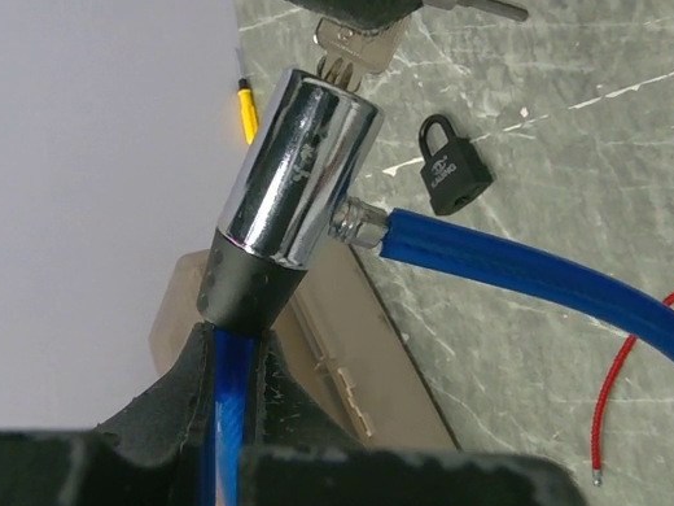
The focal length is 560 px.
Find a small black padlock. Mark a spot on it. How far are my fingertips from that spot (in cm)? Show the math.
Where the fingertips would meet: at (244, 338), depth ≈ 14.9 cm
Small black padlock: at (453, 165), depth ≈ 48.5 cm
Forward = object depth − fingertip depth = 48.5 − 14.9 = 33.6 cm
Right of the fingertips ≈ 16.8 cm
Down from the fingertips ≈ -11.0 cm
Total distance = √(forward² + right² + down²) = √(33.6² + 16.8² + (-11.0)²) = 39.1 cm
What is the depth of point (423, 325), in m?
0.577
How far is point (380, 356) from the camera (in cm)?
57.1
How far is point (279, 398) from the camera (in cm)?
9.3
